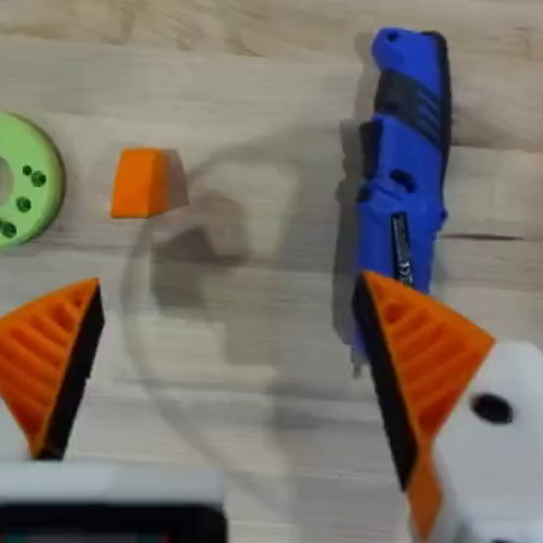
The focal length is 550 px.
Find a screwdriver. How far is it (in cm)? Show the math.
Pixel: (404, 159)
Edge pixels: (359, 156), (447, 162)
Apparent span = sqrt((447 - 359)^2 + (162 - 156)^2) = 88 px
Actual span ≈ 5.1 cm
Depth = focal length * actual span / apparent span = 550 * 5.1 / 88 = 31.9 cm
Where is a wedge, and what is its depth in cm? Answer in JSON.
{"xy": [141, 183], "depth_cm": 29.3}
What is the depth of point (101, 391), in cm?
38.5
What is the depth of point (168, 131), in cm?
36.2
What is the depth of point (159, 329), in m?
0.379
